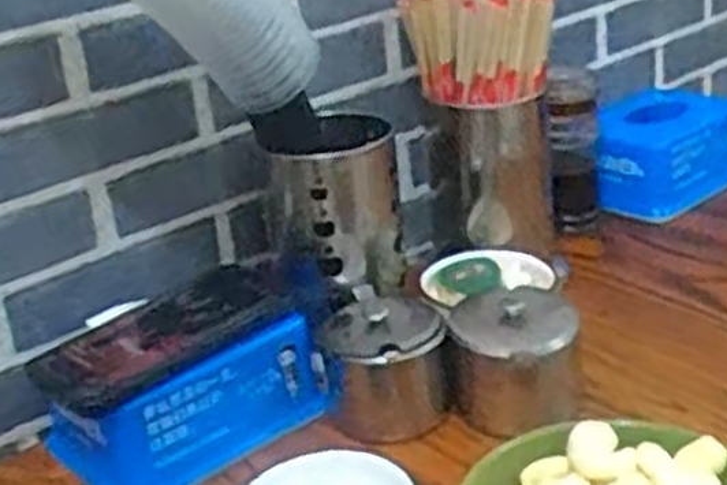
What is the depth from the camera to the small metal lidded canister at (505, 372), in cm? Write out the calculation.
Edges: (506, 288), (506, 438)
Actual size parallel to the image plane ≈ 9.6 cm
Size in the image = 438 - 288 = 150 px
Focal length ≈ 1080 px
Distance = focal length × actual size / size in the image = 1080 × 9.6 / 150 = 69.1 cm
